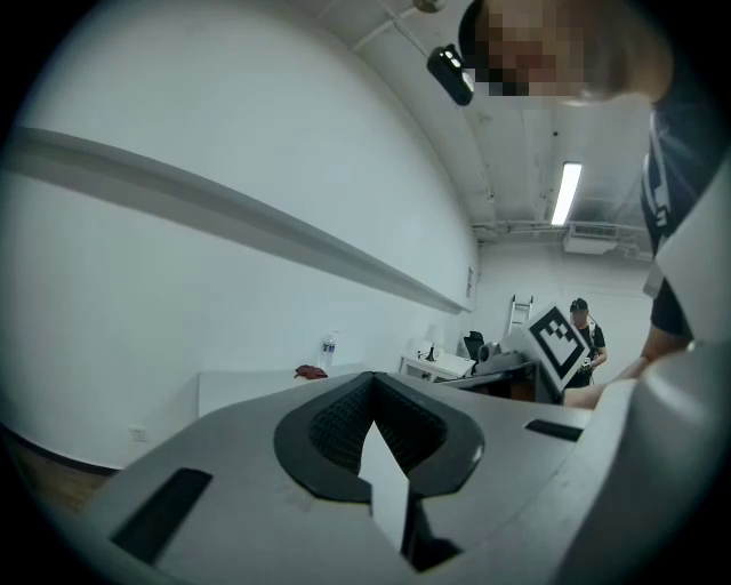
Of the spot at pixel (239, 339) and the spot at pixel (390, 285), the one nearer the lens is the spot at pixel (239, 339).
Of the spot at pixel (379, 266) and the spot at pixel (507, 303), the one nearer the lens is the spot at pixel (379, 266).
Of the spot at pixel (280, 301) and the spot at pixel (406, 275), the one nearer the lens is the spot at pixel (280, 301).
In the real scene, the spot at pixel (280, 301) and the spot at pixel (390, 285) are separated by 0.79 m, point to point.
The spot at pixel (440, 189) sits 1.63 m from the camera.
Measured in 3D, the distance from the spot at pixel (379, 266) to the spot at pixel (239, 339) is 0.88 m.
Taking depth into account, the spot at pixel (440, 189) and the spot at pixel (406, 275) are 1.19 m apart.
